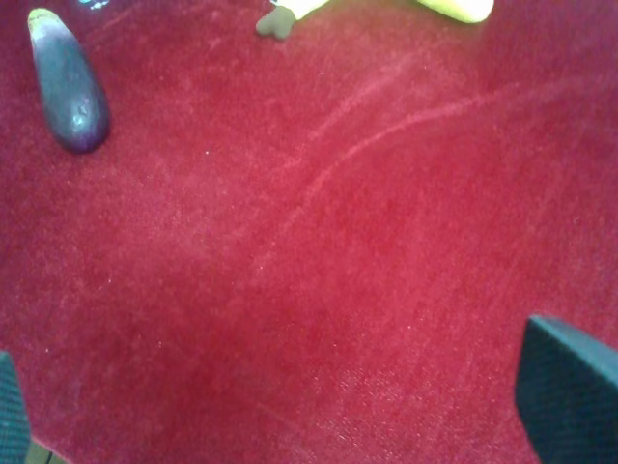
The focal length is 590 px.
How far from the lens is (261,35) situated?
0.492 m

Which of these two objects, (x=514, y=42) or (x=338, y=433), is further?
(x=514, y=42)

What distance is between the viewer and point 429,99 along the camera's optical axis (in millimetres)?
454

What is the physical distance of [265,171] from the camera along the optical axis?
1.399 ft

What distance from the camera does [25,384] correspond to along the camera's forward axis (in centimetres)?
35.9

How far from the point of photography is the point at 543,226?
397 mm

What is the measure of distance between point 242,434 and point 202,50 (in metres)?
0.308

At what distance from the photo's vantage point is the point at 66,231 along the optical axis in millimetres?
408

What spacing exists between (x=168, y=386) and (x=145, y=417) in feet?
0.069

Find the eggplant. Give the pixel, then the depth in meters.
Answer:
[66, 91], 0.409 meters

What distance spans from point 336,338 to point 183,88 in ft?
0.780

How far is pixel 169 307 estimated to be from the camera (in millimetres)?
378

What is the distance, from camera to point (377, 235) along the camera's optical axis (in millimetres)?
398

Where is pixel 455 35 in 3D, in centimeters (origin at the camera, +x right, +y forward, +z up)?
(11.4, 48.4, 16.9)

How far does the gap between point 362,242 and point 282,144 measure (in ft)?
0.329

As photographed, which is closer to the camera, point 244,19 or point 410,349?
point 410,349

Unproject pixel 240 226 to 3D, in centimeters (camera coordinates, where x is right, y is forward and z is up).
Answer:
(-5.1, 40.5, 1.2)
